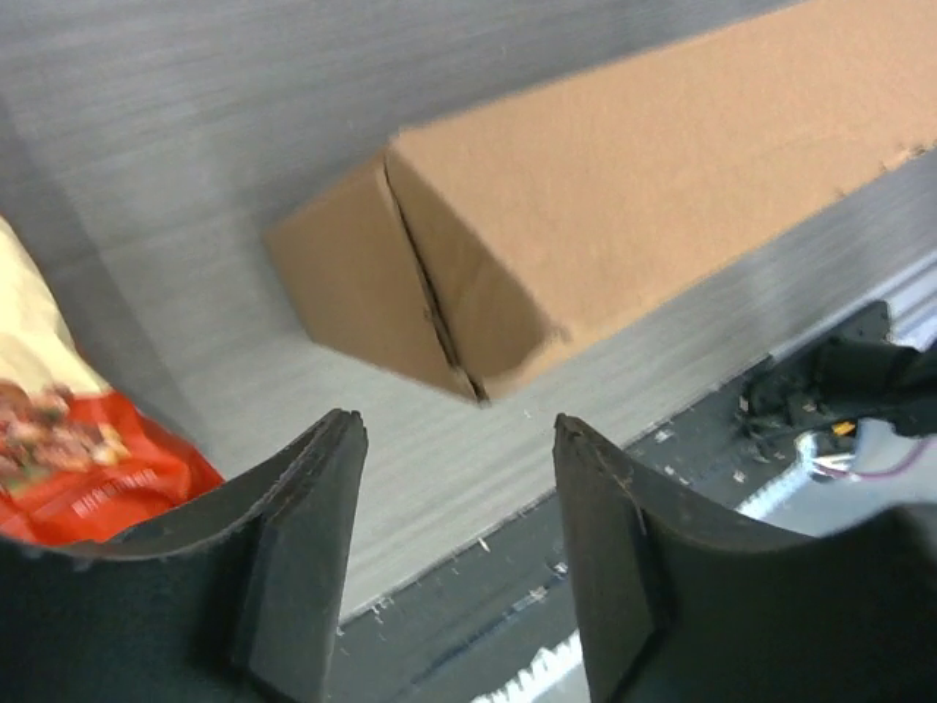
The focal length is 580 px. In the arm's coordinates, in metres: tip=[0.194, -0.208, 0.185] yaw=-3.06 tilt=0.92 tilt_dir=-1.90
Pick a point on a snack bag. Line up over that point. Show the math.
Snack bag: pixel (90, 467)
Spot straight below the gripper: (310, 371)
Error right in the image ≈ -0.095 m
Error up in the image ≈ -0.030 m
Image right, in the arm's axes = (cos(yaw), sin(yaw)) = (cos(-3.06), sin(-3.06)) = (-0.997, -0.082)
Image up, in the arm's axes = (-sin(yaw), cos(yaw)) = (0.082, -0.997)
Move = error right × image right + error up × image up = -0.095 × (-0.997, -0.082) + (-0.030) × (0.082, -0.997) = (0.092, 0.038) m
New position = tip + move = (0.194, -0.208) + (0.092, 0.038) = (0.286, -0.170) m
Distance to move = √(0.092² + 0.038²) = 0.100 m
Lined up to begin with (within 0.02 m)? 0.100 ≥ 0.02, so no
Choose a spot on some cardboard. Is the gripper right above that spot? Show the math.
Cardboard: pixel (516, 227)
Spot straight below the gripper: (310, 371)
Error right in the image ≈ 0.002 m
Error up in the image ≈ 0.047 m
Image right, in the arm's axes = (cos(yaw), sin(yaw)) = (cos(-3.06), sin(-3.06)) = (-0.997, -0.082)
Image up, in the arm's axes = (-sin(yaw), cos(yaw)) = (0.082, -0.997)
Move = error right × image right + error up × image up = 0.002 × (-0.997, -0.082) + 0.047 × (0.082, -0.997) = (0.002, -0.047) m
New position = tip + move = (0.194, -0.208) + (0.002, -0.047) = (0.196, -0.255) m
Distance to move = √(0.002² + (-0.047)²) = 0.047 m
Lined up (within 0.02 m)? 0.047 ≥ 0.02, so no
